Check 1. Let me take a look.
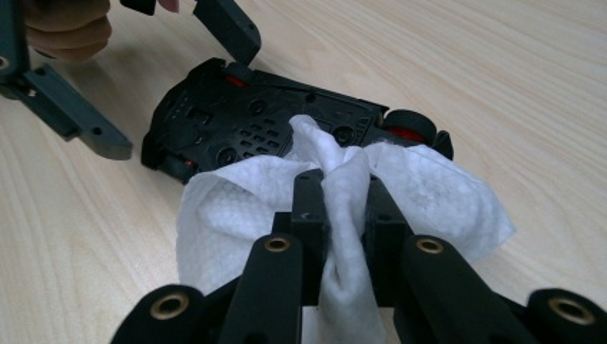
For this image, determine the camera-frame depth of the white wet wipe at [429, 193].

Approx. 9.6 cm

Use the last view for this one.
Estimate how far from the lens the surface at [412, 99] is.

Approx. 18.9 cm

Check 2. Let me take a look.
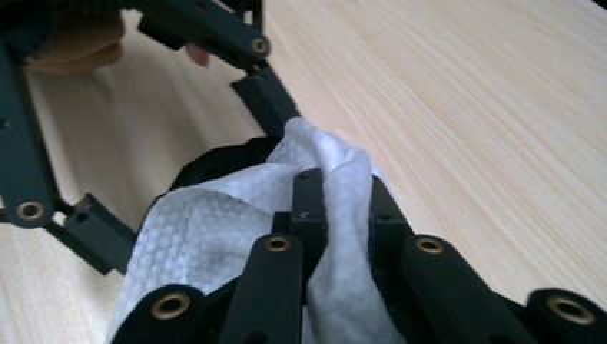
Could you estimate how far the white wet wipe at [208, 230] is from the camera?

Approx. 8.8 cm

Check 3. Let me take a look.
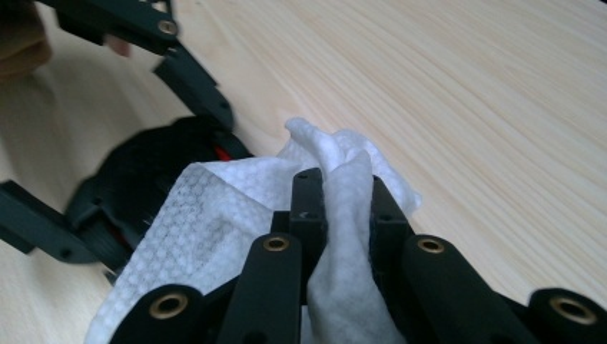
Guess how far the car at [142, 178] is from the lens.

Approx. 11.9 cm

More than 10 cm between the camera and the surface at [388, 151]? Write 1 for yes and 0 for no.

1

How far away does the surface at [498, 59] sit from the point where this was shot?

Approx. 24.3 cm

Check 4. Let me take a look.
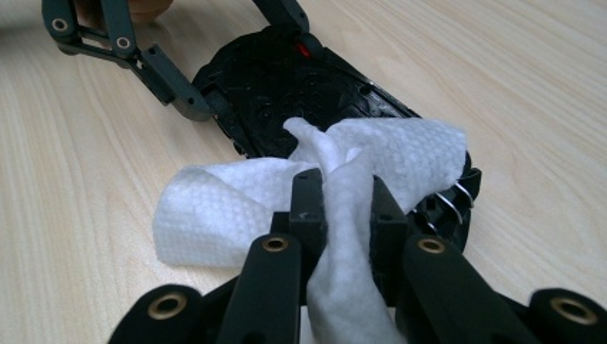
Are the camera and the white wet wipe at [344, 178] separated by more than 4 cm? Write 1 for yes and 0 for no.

1

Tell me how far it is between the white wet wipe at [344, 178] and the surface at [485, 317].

Approx. 4.7 cm

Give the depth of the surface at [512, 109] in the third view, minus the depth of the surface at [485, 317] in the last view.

16.4 cm

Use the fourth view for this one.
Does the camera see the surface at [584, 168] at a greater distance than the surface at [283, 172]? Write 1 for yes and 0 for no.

1

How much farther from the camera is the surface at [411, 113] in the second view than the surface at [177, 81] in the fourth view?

5.8 cm

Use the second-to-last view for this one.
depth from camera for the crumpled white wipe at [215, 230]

Approx. 8.5 cm

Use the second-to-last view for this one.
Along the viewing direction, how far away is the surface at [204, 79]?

Approx. 13.1 cm

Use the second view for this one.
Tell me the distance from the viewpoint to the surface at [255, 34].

Approx. 11.4 cm

